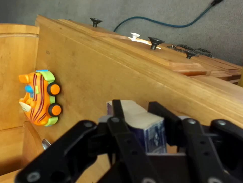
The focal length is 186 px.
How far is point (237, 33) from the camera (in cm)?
76.6
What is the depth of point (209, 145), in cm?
9.3
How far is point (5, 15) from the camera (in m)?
3.259
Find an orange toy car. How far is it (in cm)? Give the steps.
Position in the image: (41, 100)
Endpoints: (38, 70), (41, 125)
Size in pixels = √((41 - 38)² + (125 - 70)²) = 55 px
True size ≈ 11.6 cm
Depth = focal length · true size / size in pixels = 186 · 11.6 / 55 = 39.2 cm
